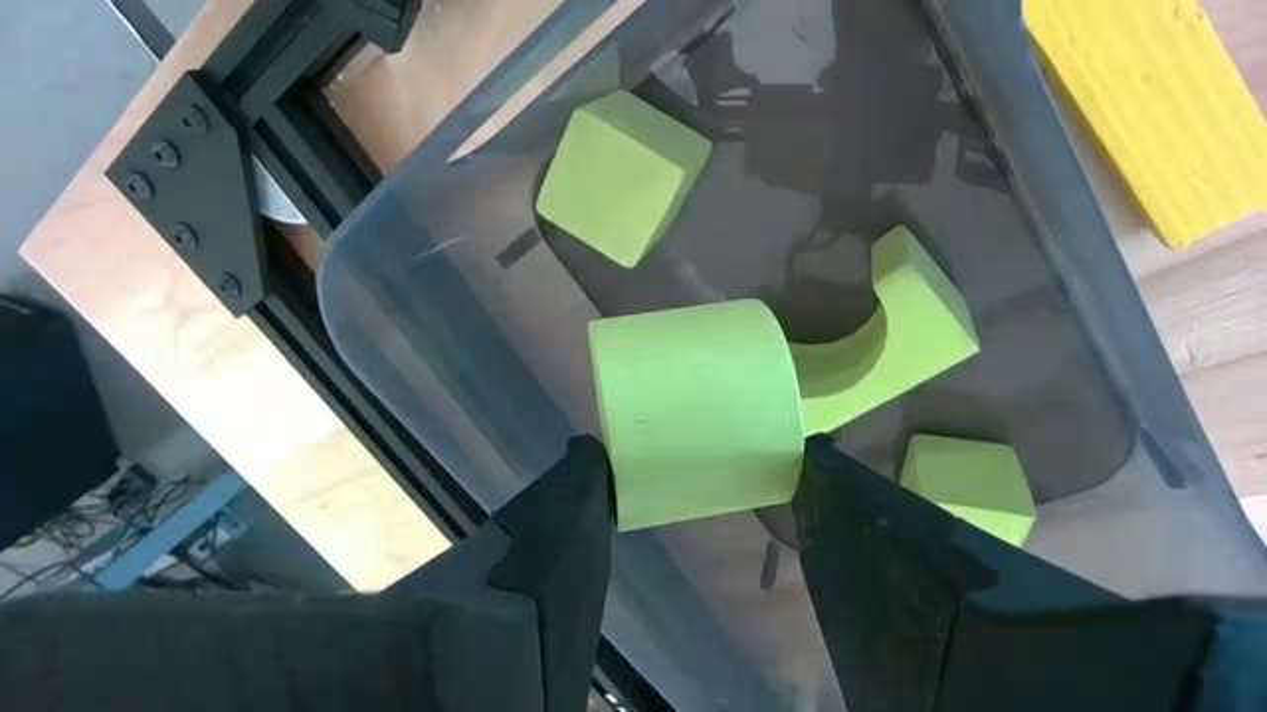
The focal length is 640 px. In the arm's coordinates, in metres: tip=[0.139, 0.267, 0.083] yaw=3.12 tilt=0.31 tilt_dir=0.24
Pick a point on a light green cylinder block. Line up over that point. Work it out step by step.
Light green cylinder block: pixel (691, 412)
Spot straight below the gripper: (698, 472)
Offset right in the image ≈ 0.001 m
Offset up in the image ≈ 0.016 m
Image right, in the arm's axes = (cos(yaw), sin(yaw)) = (cos(3.12), sin(3.12)) = (-1.000, 0.022)
Image up, in the arm's axes = (-sin(yaw), cos(yaw)) = (-0.022, -1.000)
Move = offset right × image right + offset up × image up = 0.001 × (-1.000, 0.022) + 0.016 × (-0.022, -1.000) = (-0.001, -0.016) m
New position = tip + move = (0.139, 0.267) + (-0.001, -0.016) = (0.138, 0.251) m
Distance to move = √((-0.001)² + (-0.016)²) = 0.016 m
Already lined up (within 0.02 m)? 0.016 < 0.02, so yes
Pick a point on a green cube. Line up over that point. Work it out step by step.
Green cube: pixel (618, 178)
Spot straight below the gripper: (698, 472)
Offset right in the image ≈ -0.032 m
Offset up in the image ≈ 0.039 m
Image right, in the arm's axes = (cos(yaw), sin(yaw)) = (cos(3.12), sin(3.12)) = (-1.000, 0.022)
Image up, in the arm's axes = (-sin(yaw), cos(yaw)) = (-0.022, -1.000)
Move = offset right × image right + offset up × image up = -0.032 × (-1.000, 0.022) + 0.039 × (-0.022, -1.000) = (0.031, -0.040) m
New position = tip + move = (0.139, 0.267) + (0.031, -0.040) = (0.170, 0.227) m
Distance to move = √(0.031² + (-0.040)²) = 0.051 m
Already lined up (within 0.02 m)? 0.051 ≥ 0.02, so no
